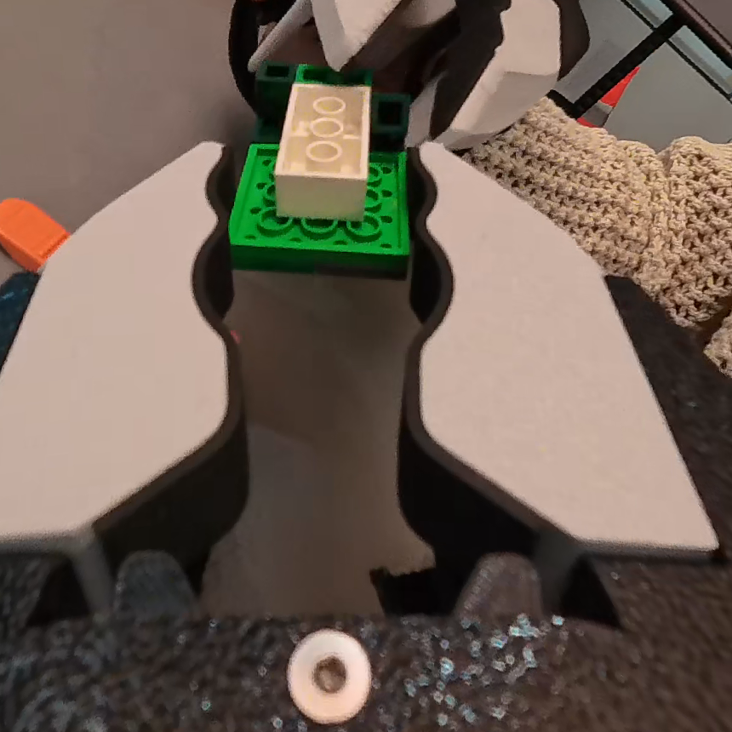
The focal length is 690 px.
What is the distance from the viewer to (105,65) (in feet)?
0.765

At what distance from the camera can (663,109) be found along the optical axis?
13.355ft

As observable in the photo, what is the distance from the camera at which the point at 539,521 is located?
70 mm

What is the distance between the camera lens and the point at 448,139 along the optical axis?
5.37 inches

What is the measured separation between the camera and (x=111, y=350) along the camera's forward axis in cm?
8.1

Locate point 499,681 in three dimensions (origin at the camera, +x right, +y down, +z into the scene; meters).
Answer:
(0.009, 0.021, 0.057)

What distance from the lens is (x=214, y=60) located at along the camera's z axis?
29.1 cm

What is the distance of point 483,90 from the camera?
13.9 centimetres

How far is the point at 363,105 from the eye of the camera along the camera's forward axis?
0.413ft

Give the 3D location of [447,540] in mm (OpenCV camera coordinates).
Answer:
(8, 17, 81)

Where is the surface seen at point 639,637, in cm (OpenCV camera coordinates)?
(2.2, 2.0, 6.4)

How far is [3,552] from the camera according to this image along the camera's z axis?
6.5 cm
